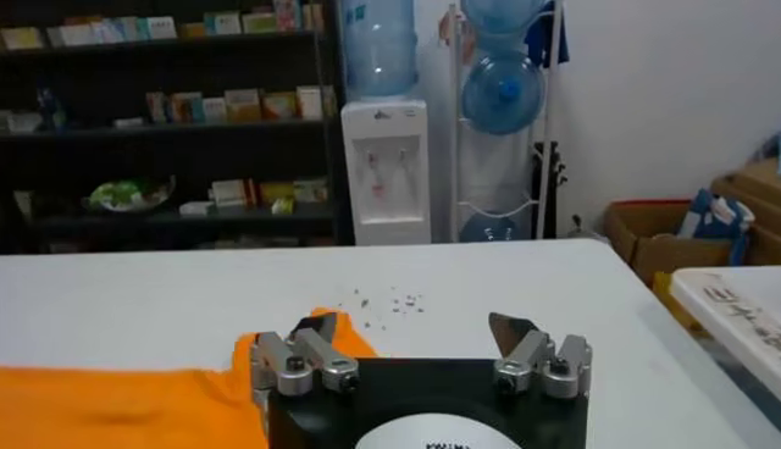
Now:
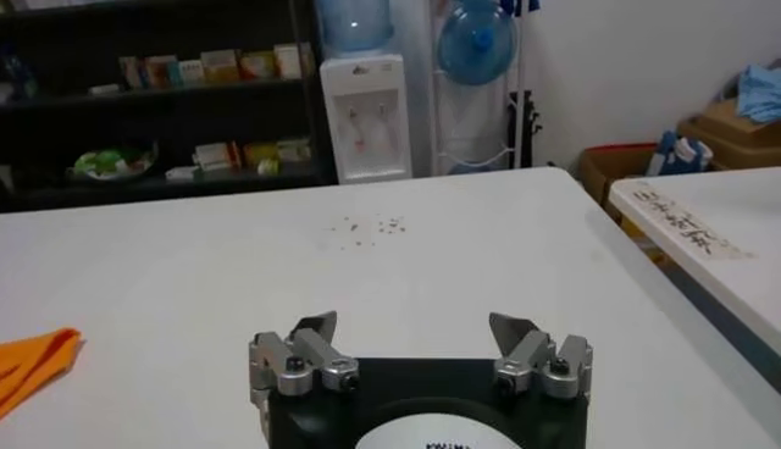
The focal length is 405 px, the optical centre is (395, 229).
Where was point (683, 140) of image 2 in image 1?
[721, 201]
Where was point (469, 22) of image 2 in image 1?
[495, 72]
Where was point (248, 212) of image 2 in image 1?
[248, 274]
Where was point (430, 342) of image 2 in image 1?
out of view
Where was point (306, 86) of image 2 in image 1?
[327, 127]
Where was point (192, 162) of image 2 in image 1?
[207, 198]
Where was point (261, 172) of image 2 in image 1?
[275, 212]
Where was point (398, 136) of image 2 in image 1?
[417, 182]
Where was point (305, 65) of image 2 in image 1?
[327, 107]
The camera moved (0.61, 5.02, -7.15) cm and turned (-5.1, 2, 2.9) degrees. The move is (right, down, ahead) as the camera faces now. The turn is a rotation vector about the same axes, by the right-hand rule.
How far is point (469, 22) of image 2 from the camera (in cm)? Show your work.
In image 1: (495, 72)
Lens distortion: small
Without the rotation = (495, 72) rotated by (5.1, -2, -2.9) degrees = (475, 26)
Shift in x = 475 - 469 = 6 px, too small to triangulate
Depth by eye ~ 137.0 cm
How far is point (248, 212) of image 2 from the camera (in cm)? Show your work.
In image 1: (248, 274)
Lens distortion: small
Without the rotation = (248, 274) rotated by (5.1, -2, -2.9) degrees = (234, 246)
Shift in y = 246 - 212 = 34 px
Pixels from centre = 246 - 229 = 17 px
Depth = (focal length * move down - pixels from centre * move ahead) / shift = (405 * 5.02 - 17 * (-7.15)) / 34 = (2033.1 - (-121.55)) / 34 = 2154.65 / 34 = 63.4 cm
